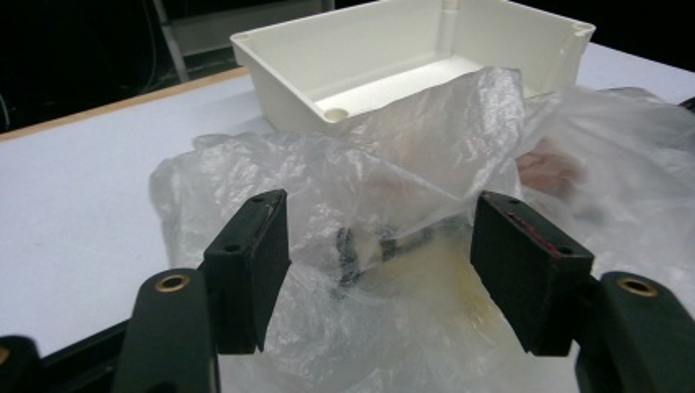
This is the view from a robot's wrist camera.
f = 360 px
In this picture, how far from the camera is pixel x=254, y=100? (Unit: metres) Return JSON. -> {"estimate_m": 0.404}
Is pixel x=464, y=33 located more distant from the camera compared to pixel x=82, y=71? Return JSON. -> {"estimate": false}
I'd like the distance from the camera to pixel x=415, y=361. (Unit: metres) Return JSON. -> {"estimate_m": 0.192}
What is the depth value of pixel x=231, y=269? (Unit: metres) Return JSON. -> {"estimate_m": 0.069}
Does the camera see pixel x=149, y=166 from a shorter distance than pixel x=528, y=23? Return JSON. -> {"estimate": true}
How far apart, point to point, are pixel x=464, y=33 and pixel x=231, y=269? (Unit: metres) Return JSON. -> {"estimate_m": 0.477}
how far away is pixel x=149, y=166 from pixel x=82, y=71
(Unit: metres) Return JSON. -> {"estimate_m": 1.205}
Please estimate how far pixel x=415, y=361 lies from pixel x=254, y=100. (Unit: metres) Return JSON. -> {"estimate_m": 0.323}
